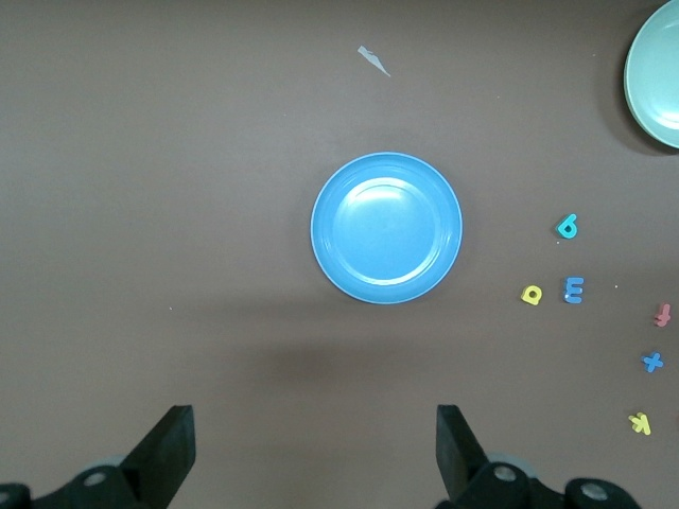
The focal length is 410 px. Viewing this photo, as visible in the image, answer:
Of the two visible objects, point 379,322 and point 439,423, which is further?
point 379,322

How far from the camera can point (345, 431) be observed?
587 millimetres

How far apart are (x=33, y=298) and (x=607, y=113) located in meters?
0.819

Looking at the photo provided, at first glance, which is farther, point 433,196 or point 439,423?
point 433,196

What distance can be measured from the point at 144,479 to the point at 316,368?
471mm

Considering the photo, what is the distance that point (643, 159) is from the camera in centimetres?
56.2

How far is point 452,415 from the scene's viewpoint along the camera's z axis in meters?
0.137

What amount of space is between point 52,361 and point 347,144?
0.502 meters

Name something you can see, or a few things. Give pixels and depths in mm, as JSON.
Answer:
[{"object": "blue plate", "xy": [387, 227], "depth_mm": 551}]

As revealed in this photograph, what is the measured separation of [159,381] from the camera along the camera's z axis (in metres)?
0.570

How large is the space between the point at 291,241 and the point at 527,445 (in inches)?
17.93

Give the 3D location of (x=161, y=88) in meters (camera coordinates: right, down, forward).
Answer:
(-0.235, -0.222, 0.530)

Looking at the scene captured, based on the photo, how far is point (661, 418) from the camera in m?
0.602

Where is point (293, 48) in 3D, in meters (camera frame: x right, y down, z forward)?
(-0.064, -0.274, 0.531)

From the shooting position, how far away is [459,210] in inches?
20.96

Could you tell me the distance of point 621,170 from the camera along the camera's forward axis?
56.3 centimetres

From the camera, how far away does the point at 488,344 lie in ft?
1.907
